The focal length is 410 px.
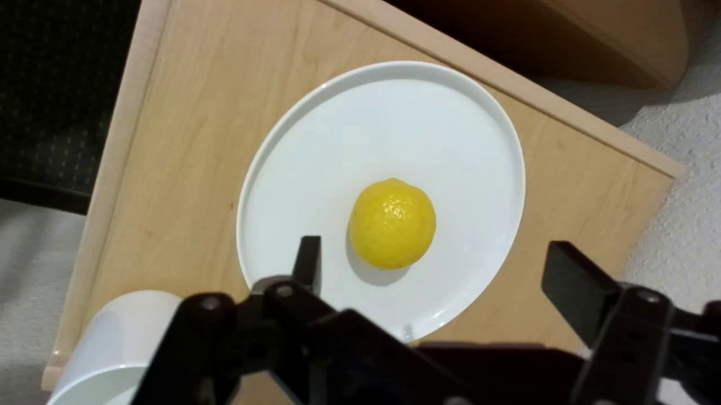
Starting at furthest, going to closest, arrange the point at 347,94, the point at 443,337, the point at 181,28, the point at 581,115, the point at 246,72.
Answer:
the point at 443,337 > the point at 581,115 > the point at 347,94 > the point at 246,72 > the point at 181,28

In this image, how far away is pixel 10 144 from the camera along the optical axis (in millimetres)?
858

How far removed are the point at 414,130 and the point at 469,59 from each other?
0.072 metres

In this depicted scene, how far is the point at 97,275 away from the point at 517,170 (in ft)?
1.146

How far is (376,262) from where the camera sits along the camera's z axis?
325mm

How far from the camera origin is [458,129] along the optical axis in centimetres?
34.7

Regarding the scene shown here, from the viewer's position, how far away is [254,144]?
30.5 centimetres

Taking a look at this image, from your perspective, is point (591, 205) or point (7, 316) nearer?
point (591, 205)

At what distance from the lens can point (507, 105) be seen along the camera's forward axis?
1.197 feet

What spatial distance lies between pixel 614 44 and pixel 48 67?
0.994 m

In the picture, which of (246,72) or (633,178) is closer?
(246,72)

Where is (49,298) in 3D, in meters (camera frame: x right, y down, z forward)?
(-0.448, 0.135, 0.592)

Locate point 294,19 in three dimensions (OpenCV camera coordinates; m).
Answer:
(-0.046, -0.126, 0.282)

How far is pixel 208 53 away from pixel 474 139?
21.8 cm

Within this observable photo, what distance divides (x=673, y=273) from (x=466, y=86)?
1.279 ft

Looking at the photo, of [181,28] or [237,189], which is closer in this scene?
[181,28]

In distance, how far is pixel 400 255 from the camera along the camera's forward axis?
0.316 m

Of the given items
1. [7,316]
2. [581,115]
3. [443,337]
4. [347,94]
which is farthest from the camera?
[7,316]

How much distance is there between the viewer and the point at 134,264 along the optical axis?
0.309 meters

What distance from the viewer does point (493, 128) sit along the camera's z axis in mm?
354

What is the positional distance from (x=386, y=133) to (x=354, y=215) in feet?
0.230

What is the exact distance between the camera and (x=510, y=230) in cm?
38.9

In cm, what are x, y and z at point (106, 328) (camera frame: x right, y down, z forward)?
(-16.7, 8.1, 27.0)
